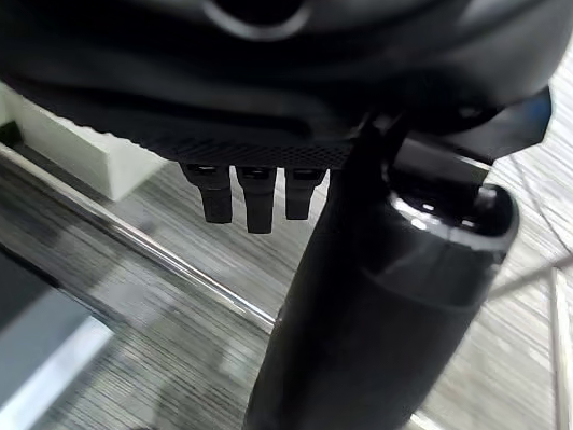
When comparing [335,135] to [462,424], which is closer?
[335,135]

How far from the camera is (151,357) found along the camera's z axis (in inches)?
20.99

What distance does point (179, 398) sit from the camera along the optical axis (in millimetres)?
514

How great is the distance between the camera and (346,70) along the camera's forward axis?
0.051 metres

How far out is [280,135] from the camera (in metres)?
0.063

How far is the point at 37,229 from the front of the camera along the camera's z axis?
1.924 ft

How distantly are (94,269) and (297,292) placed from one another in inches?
24.22

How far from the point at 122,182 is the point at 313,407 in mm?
644

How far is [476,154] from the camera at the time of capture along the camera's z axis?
6.1 cm

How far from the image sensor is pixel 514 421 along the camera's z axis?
64.5cm

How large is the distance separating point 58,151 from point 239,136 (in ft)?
2.164

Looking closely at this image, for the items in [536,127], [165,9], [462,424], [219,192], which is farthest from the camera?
[462,424]

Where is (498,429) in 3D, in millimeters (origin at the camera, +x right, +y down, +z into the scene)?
(423, 429, 626)

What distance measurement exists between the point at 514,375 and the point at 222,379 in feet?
2.104

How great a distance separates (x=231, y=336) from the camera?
58.5cm

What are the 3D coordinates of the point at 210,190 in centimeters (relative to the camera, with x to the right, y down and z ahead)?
(-3.1, -1.0, 13.2)

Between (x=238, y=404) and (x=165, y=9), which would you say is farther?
(x=238, y=404)

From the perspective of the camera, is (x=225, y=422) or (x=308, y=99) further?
(x=225, y=422)

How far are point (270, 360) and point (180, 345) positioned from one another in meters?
0.541

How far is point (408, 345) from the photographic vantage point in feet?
0.179

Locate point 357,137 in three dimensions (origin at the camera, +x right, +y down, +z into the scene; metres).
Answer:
(0.014, -0.015, 0.063)

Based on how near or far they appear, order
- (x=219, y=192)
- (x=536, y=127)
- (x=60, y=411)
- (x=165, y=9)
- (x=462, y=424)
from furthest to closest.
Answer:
(x=462, y=424) > (x=60, y=411) > (x=219, y=192) > (x=536, y=127) > (x=165, y=9)

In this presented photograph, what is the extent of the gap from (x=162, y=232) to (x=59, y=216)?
0.175m
